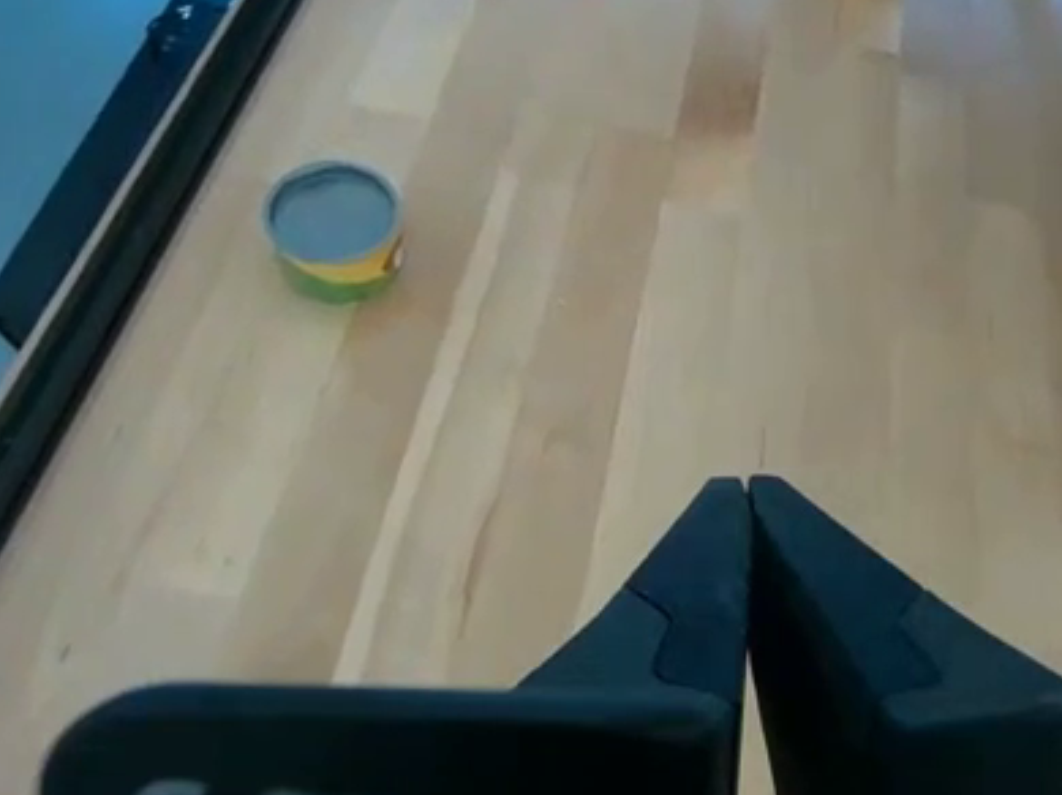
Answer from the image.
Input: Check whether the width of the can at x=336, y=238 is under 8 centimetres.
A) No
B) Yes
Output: B
